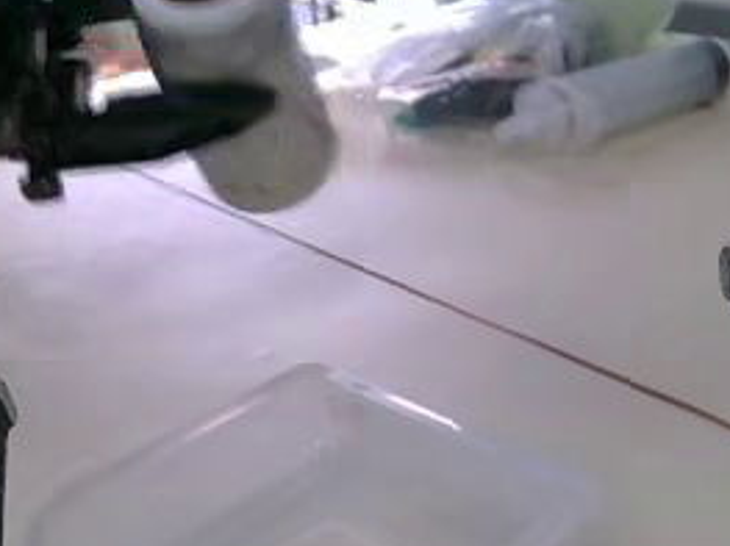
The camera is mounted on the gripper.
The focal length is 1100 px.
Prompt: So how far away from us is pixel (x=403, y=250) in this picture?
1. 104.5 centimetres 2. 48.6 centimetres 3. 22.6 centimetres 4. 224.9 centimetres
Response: 2

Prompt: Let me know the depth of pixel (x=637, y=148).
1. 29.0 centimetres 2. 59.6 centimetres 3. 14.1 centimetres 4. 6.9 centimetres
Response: 2

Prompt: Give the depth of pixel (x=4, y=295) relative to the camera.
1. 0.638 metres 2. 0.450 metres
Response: 2

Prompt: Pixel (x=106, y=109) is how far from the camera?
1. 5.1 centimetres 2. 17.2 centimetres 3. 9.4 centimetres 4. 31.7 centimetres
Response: 4

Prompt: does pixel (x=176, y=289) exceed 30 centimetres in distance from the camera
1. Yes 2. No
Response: 1

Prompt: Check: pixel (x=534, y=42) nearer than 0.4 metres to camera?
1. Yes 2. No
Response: 2

